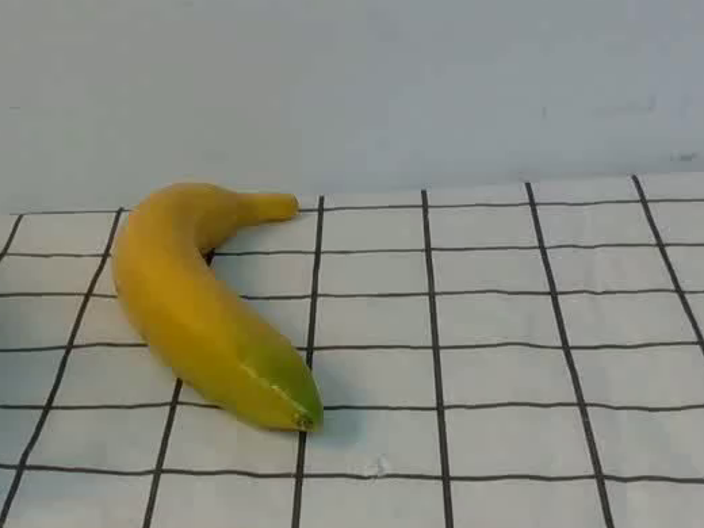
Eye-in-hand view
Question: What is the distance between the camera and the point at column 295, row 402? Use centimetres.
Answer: The point at column 295, row 402 sits 41.1 centimetres from the camera.

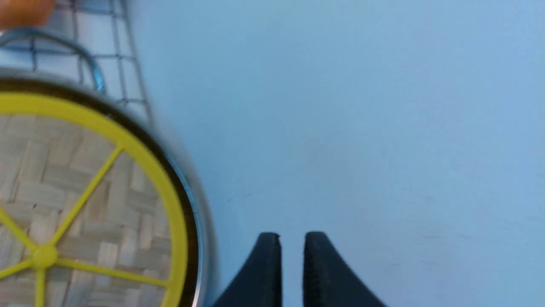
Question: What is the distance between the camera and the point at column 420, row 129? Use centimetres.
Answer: The point at column 420, row 129 sits 19.6 centimetres from the camera.

